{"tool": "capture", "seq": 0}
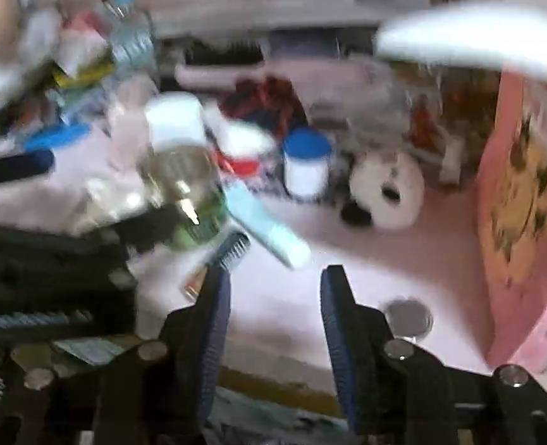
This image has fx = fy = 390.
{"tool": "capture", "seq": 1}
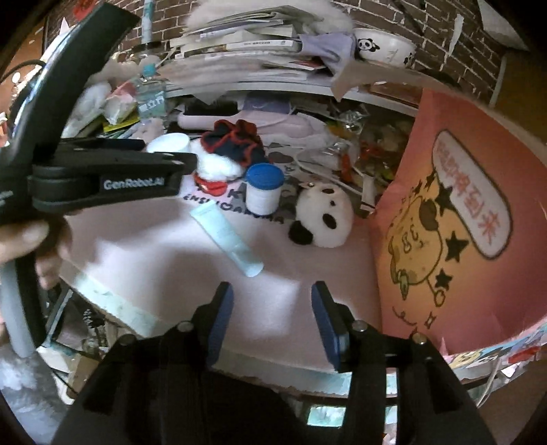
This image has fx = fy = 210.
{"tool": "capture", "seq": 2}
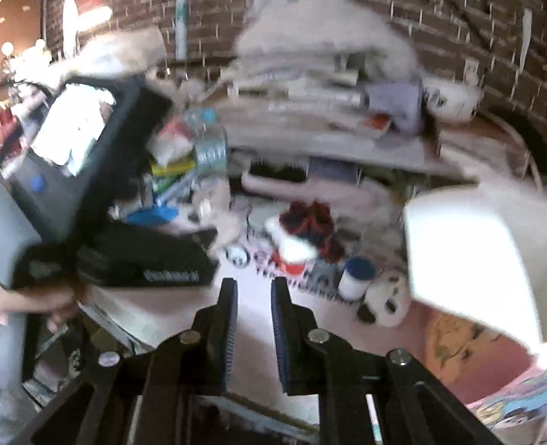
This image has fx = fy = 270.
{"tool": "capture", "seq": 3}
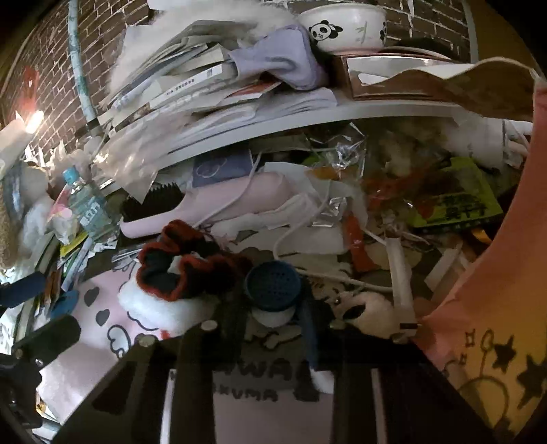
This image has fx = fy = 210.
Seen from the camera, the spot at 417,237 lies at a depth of 15.2 cm.
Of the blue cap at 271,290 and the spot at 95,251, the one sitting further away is the spot at 95,251.
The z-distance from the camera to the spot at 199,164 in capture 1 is 17.9 cm.
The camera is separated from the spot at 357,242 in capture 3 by 15.7 cm.
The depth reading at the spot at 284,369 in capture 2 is 7.0 cm.
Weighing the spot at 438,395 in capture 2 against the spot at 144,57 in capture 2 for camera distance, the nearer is the spot at 438,395 in capture 2.
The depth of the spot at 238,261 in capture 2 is 28.9 cm.
